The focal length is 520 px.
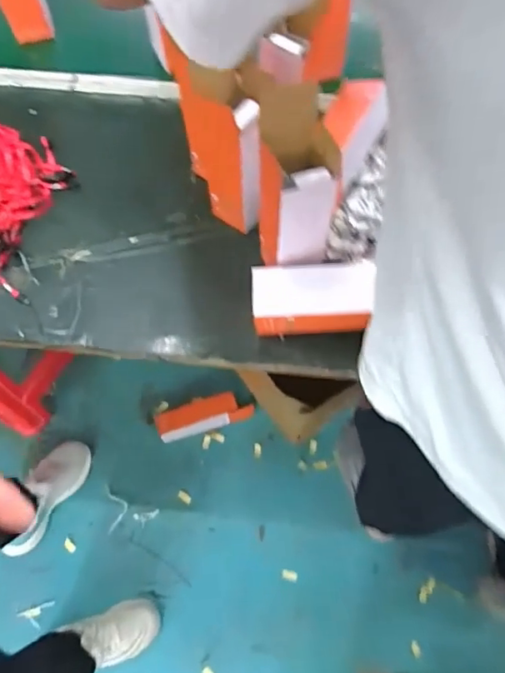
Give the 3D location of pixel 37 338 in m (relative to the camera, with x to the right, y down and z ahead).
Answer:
(-0.268, 0.003, 0.654)

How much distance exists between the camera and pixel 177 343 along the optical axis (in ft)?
2.128

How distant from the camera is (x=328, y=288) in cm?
60.6

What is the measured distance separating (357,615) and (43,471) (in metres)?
0.823

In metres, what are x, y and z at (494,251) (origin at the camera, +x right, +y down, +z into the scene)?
(0.121, -0.043, 0.261)

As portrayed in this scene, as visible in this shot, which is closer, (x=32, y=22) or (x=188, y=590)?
(x=32, y=22)

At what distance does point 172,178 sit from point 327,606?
1038 mm

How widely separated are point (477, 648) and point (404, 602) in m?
0.181

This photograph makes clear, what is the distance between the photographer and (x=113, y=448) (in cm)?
138.5

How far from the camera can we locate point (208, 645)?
4.059ft

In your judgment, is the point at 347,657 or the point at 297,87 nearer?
the point at 297,87

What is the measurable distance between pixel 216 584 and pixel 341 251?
0.955m

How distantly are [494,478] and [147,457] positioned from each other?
3.523ft

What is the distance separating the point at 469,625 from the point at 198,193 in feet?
3.712

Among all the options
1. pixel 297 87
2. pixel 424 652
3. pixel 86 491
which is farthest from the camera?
pixel 86 491

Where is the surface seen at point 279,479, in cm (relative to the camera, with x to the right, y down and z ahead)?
(6.9, 36.2, 132.4)

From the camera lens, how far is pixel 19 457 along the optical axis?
132.9 centimetres

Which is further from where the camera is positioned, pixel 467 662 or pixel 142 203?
pixel 467 662

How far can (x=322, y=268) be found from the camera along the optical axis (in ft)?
2.036

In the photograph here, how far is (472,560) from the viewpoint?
1244 mm

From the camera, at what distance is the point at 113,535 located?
1.306 meters

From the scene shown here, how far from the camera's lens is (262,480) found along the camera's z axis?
1331 mm

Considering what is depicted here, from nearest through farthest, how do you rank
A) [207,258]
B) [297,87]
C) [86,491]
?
[297,87], [207,258], [86,491]
